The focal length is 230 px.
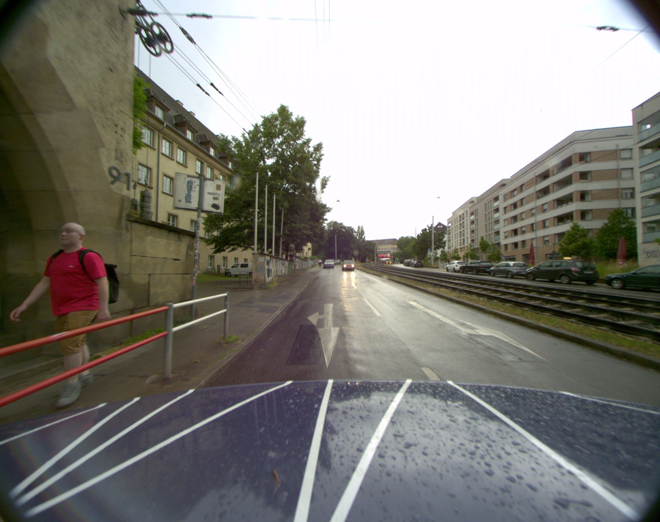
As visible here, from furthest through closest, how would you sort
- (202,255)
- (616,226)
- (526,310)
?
1. (616,226)
2. (202,255)
3. (526,310)

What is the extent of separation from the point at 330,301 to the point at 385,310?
264 centimetres

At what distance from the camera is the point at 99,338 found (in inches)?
95.4

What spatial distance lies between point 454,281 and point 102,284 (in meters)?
18.9

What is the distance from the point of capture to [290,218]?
1999 cm

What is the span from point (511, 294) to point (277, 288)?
1157 cm

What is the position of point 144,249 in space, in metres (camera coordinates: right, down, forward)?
(-3.48, -0.25, 4.31)

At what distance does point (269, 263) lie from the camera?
1282cm

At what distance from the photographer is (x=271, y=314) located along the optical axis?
7.18 metres

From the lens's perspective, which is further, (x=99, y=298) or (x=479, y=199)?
(x=479, y=199)

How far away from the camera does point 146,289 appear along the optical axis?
14.3 ft

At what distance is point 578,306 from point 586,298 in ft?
8.22

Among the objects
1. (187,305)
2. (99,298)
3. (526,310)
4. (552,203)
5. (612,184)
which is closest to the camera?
(99,298)

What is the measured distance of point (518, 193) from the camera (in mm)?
51240

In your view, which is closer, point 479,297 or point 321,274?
point 479,297

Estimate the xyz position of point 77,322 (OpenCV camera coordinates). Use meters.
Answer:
(-2.59, 0.60, 2.37)

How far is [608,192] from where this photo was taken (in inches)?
1339

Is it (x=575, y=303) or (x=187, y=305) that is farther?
(x=575, y=303)

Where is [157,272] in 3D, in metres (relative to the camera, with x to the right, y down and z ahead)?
(-3.47, 0.17, 4.62)

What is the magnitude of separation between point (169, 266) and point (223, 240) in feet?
51.0

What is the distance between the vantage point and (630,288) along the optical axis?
478 inches

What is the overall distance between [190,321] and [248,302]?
140 inches

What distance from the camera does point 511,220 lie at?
51.8 metres
